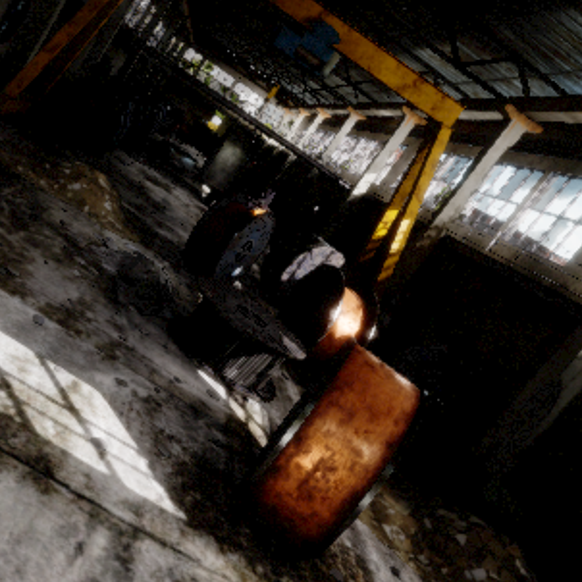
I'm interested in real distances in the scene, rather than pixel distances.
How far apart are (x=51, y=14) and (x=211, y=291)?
1065 cm

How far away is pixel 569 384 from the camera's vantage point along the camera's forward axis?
36.5 feet

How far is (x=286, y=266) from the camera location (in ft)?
50.5

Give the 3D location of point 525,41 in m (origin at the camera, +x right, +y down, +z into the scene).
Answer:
(6.36, -7.02, 18.24)

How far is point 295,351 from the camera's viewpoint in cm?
970

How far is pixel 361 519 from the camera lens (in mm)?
8280

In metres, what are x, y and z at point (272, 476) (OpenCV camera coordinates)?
(-0.21, 1.67, 5.71)

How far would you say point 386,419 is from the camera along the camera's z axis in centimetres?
582

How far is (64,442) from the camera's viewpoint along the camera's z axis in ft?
17.7

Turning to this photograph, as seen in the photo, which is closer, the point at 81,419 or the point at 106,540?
the point at 106,540

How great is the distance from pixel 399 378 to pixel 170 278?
22.6 ft

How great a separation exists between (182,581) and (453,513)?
5.41m

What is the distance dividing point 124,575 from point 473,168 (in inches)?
632

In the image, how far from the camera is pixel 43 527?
4.39 m

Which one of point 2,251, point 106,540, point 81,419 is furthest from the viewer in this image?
point 2,251

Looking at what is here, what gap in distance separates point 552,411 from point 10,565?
31.2 feet

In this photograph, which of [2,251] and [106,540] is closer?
[106,540]

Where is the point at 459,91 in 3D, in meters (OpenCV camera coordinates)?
(6.66, -8.22, 26.35)

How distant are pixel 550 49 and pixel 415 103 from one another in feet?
12.7

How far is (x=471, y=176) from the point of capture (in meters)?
18.2

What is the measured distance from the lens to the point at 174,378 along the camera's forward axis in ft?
26.8

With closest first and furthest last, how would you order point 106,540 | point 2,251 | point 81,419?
point 106,540, point 81,419, point 2,251
